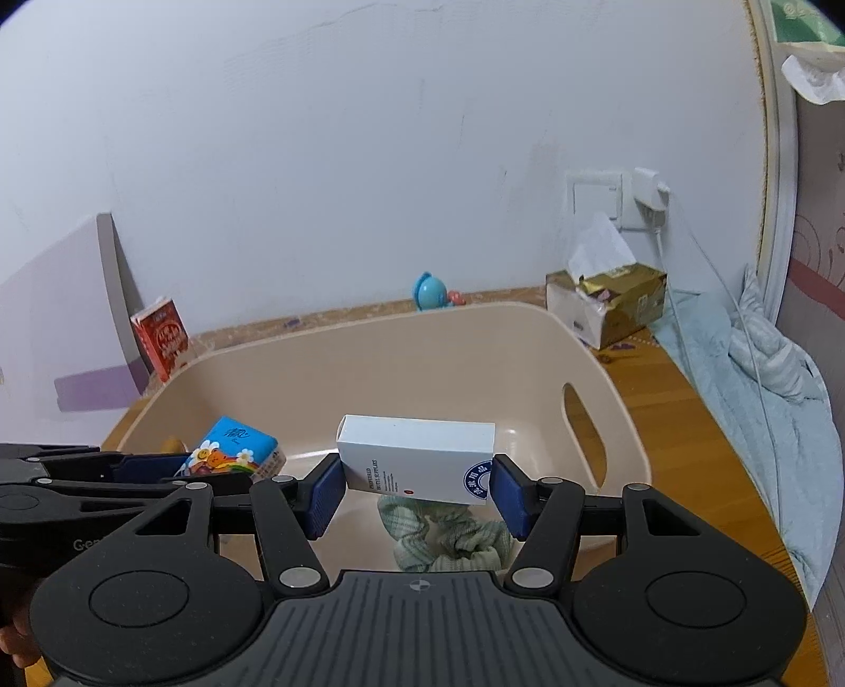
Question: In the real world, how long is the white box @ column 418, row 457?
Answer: approx. 0.051 meters

